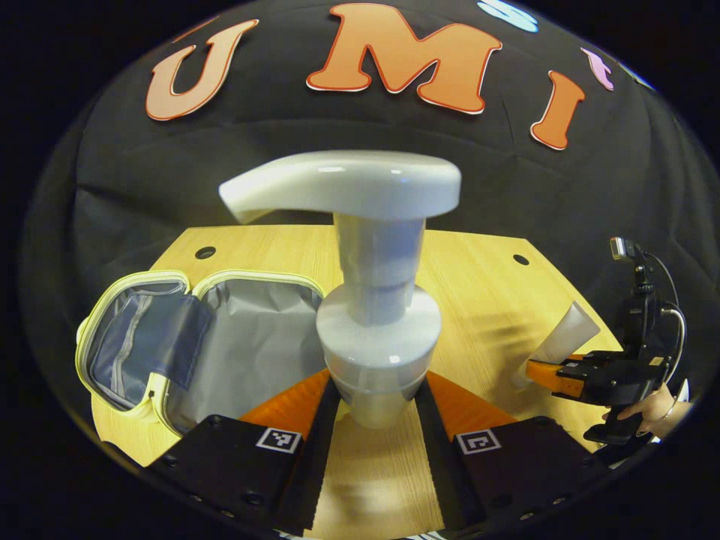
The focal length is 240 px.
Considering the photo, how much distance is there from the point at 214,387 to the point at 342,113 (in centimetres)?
59.5

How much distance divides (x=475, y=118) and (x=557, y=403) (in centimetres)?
68.8

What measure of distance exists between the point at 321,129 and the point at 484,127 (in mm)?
379

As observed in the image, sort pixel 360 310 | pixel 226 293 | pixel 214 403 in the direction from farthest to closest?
pixel 226 293 → pixel 214 403 → pixel 360 310

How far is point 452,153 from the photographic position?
0.485m

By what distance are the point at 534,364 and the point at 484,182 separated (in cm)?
52.7

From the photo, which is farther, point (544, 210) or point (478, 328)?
point (544, 210)

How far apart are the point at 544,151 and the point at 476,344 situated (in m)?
0.635

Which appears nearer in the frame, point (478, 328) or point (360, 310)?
point (360, 310)

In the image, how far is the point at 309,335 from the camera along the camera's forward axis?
0.358 meters

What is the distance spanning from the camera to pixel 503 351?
345 millimetres

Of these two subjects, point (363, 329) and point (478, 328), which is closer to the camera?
point (363, 329)

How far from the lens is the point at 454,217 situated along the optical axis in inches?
24.61

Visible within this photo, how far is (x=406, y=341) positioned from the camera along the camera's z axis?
0.265 feet

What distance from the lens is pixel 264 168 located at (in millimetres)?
54

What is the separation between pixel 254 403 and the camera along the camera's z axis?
25.0cm

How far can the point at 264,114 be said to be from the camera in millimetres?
376

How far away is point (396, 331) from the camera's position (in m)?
0.083

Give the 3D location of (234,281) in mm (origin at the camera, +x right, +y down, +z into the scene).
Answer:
(-215, 21, 370)

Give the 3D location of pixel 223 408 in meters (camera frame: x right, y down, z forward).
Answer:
(-0.185, 0.204, 0.229)

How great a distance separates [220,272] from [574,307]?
51.9 centimetres

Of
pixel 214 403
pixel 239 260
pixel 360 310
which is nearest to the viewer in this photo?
pixel 360 310

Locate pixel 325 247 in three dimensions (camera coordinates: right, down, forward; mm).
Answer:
(-88, -65, 594)
